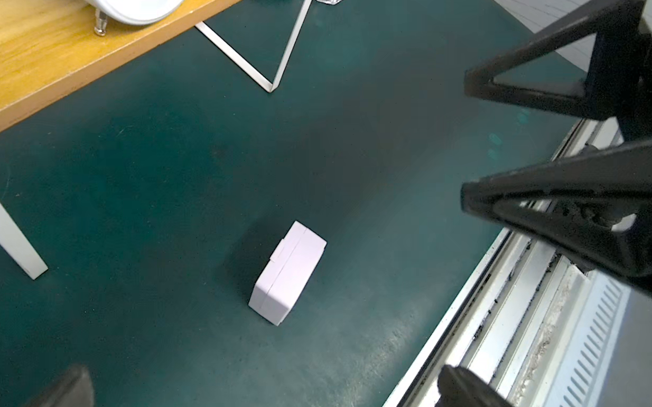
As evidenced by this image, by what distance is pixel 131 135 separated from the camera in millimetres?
309

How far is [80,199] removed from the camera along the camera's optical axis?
0.885 ft

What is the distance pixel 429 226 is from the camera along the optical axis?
412mm

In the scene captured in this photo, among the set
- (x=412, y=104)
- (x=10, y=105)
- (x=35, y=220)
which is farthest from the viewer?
(x=412, y=104)

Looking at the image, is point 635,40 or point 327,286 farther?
point 327,286

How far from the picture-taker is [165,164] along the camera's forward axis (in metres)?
0.312

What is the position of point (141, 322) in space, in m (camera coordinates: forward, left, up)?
(0.258, 0.143, -0.086)

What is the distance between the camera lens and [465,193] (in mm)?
172

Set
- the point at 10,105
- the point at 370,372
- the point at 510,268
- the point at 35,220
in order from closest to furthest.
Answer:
the point at 10,105
the point at 35,220
the point at 370,372
the point at 510,268

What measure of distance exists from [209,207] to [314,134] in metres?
0.145

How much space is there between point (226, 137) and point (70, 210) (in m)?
0.155

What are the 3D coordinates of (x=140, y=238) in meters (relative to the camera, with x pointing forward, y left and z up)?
(0.279, 0.157, -0.028)

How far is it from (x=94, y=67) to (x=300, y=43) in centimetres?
32.8

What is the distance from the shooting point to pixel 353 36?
0.493 m

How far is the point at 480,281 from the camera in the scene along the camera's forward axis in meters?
0.406

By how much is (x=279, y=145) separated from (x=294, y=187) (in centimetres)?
4.7

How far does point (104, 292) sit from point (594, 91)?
0.336 metres

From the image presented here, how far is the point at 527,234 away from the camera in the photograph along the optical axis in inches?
6.76

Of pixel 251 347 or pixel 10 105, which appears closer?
pixel 10 105

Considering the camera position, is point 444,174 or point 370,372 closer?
point 370,372

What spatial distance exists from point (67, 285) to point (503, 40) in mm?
700

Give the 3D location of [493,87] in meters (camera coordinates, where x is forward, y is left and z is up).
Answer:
(0.223, -0.095, 0.064)

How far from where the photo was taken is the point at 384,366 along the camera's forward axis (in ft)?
1.076
